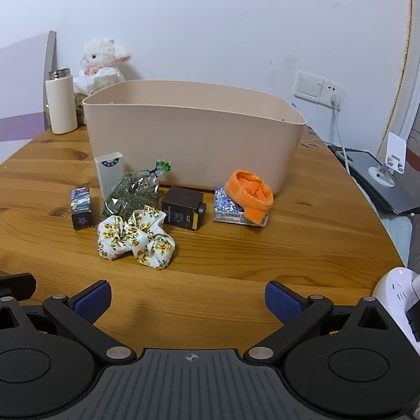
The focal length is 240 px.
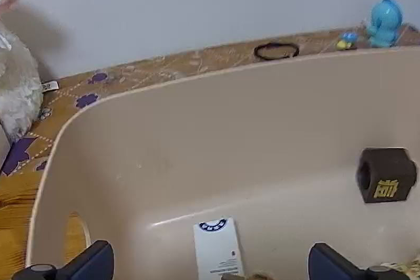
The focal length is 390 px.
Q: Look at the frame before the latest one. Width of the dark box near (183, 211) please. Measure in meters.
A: 0.051
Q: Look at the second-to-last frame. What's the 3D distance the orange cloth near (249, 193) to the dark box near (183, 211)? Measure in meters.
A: 0.080
